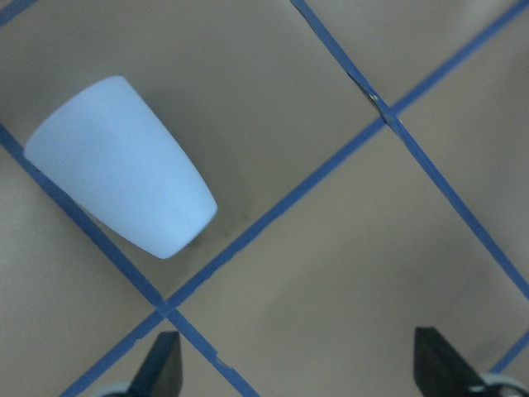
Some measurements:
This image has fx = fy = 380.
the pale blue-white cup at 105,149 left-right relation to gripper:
left
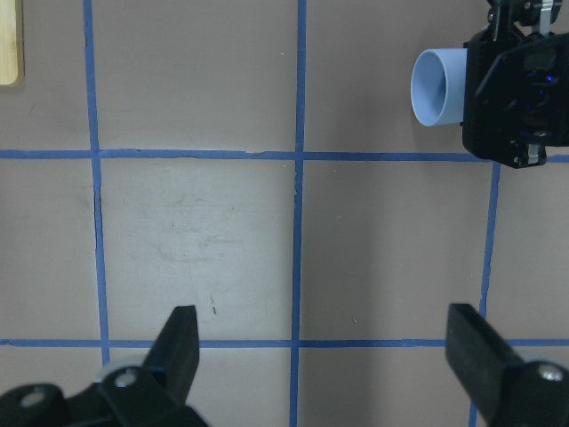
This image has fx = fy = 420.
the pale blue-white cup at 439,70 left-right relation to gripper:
right
